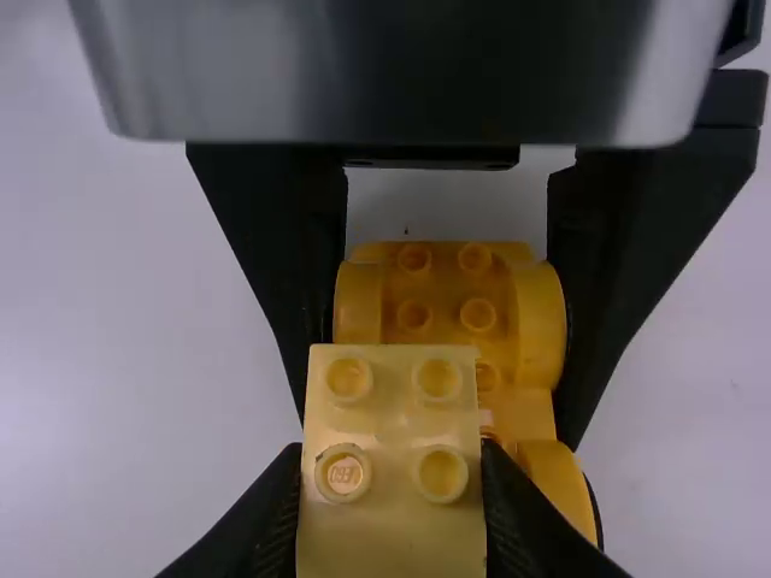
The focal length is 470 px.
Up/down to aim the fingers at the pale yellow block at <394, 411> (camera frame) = up
